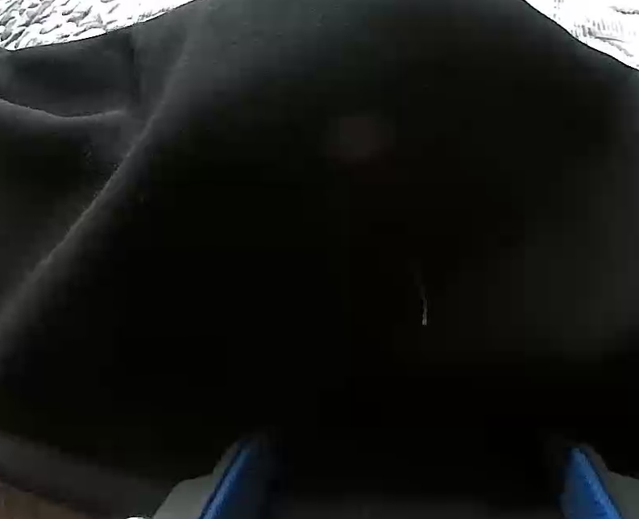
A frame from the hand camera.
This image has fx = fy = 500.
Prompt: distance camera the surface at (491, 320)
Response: 100 mm

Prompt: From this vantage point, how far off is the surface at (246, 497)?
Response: 94 mm

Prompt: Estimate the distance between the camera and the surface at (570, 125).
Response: 98 mm

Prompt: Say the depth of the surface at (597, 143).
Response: 97 mm

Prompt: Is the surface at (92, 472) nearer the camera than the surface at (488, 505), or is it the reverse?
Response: the surface at (488, 505)

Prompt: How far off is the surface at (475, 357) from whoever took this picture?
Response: 101 mm

